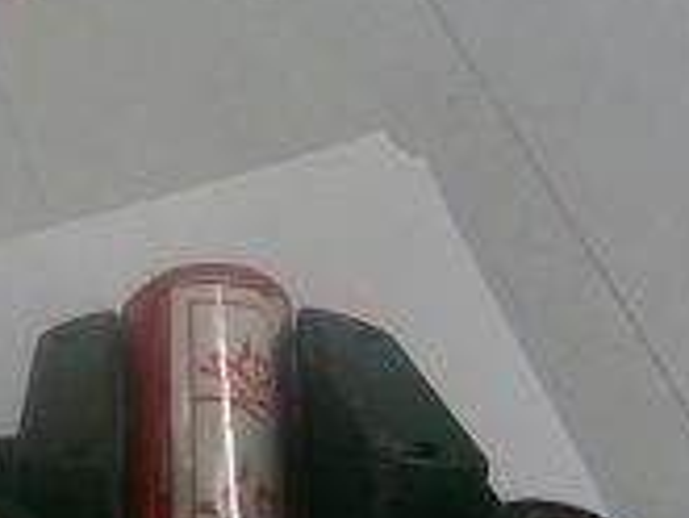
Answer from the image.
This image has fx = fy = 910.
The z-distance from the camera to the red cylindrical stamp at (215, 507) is 3.6 inches.
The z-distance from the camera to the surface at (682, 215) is 7.5 inches.
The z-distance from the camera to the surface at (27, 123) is 6.4 inches.
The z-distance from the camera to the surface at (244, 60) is 7.2 inches.
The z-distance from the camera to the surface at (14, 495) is 2.8 inches.
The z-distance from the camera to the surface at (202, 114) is 6.9 inches.
